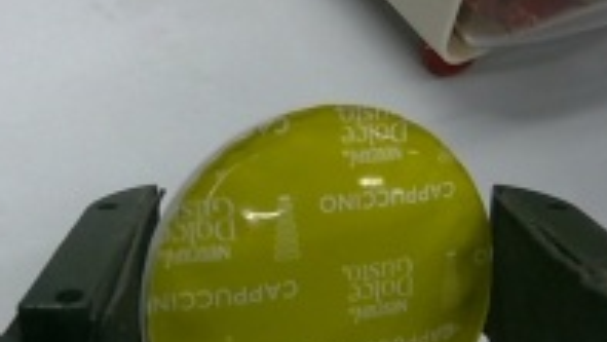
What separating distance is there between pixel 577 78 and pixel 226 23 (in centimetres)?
11.4

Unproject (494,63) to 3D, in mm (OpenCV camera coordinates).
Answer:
(61, -35, 219)

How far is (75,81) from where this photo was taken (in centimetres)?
19.5

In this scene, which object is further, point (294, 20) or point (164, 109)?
point (294, 20)

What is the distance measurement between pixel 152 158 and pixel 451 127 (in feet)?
0.282

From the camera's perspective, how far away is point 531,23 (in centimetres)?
19.2

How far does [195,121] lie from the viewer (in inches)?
7.44

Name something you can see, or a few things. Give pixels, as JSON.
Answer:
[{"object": "yellow-green capsule", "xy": [318, 285]}]

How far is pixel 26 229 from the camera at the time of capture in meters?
0.159

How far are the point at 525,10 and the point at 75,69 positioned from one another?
0.426 feet

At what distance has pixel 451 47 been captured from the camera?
188 mm

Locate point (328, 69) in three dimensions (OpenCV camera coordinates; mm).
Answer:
(7, -31, 209)

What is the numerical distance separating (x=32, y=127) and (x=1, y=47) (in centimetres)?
3.8

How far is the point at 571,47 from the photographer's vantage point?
228mm

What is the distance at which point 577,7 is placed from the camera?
0.194 metres

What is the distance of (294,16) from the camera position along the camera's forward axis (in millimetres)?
226
